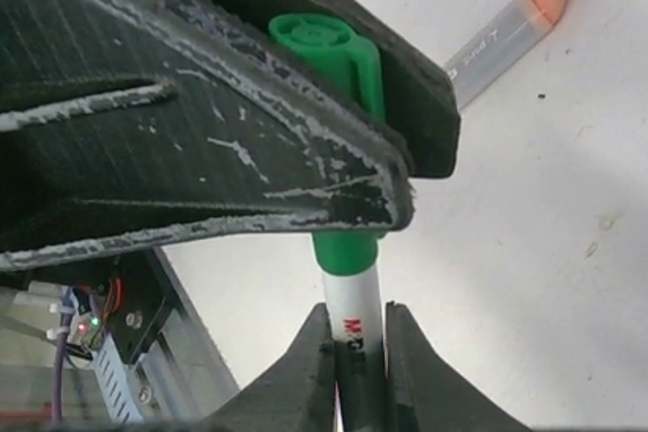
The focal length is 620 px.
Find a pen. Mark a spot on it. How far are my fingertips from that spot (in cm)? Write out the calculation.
Where the fingertips would meet: pixel (365, 316), depth: about 14.9 cm
Pen: pixel (535, 10), depth: about 27.1 cm
Forward = object depth - fingertip depth = 27.1 - 14.9 = 12.2 cm
Right of the fingertips: about 7.4 cm
Down from the fingertips: about -12.2 cm
Total distance = sqrt(forward^2 + right^2 + down^2) = sqrt(12.2^2 + 7.4^2 + (-12.2)^2) = 18.8 cm
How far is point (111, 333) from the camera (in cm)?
47.8
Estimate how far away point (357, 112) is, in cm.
8.0
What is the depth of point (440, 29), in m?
0.32
